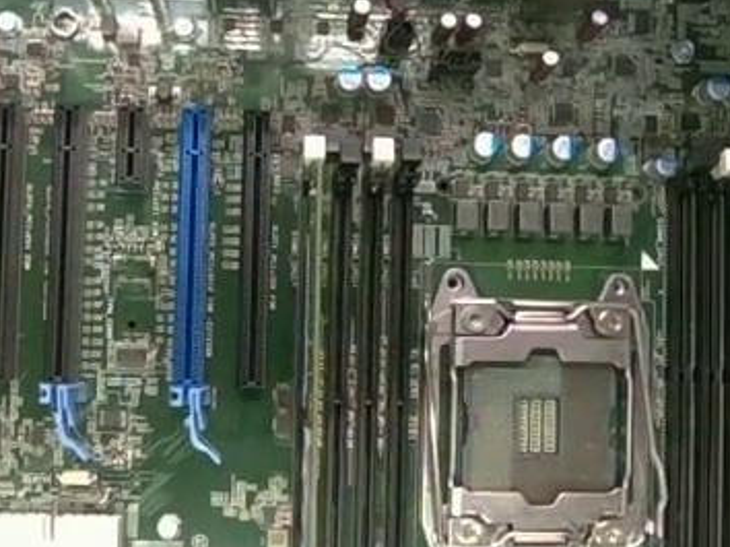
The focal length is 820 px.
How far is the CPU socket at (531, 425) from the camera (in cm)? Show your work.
Actual size ~ 7.8 cm
Edges: (423, 425), (652, 425)
Size in the image = 652 - 423 = 229 px
Depth = focal length * actual size / size in the image = 820 * 7.8 / 229 = 27.9 cm
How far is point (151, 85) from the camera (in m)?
0.271
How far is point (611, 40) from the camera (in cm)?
27.8
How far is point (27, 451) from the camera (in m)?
0.265
